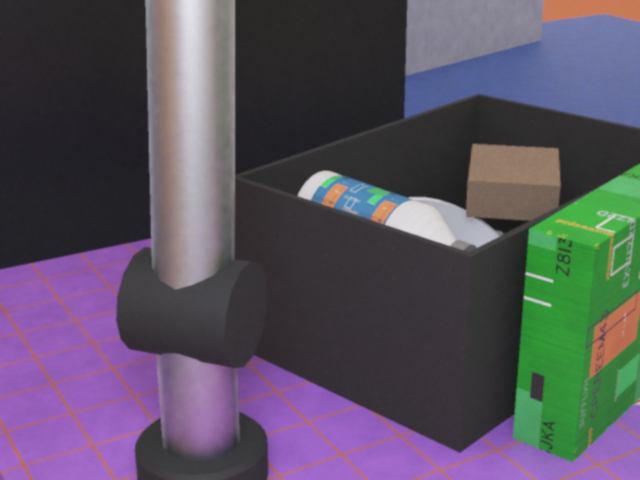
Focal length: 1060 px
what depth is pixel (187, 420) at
Approximately 761 millimeters.
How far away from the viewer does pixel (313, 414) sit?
Approximately 896 millimeters.
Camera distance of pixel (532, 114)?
Approximately 1147 millimeters.
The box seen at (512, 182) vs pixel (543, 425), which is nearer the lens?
Pixel (543, 425).
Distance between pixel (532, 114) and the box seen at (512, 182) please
Approximately 176 millimeters.
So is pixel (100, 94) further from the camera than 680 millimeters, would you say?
Yep.
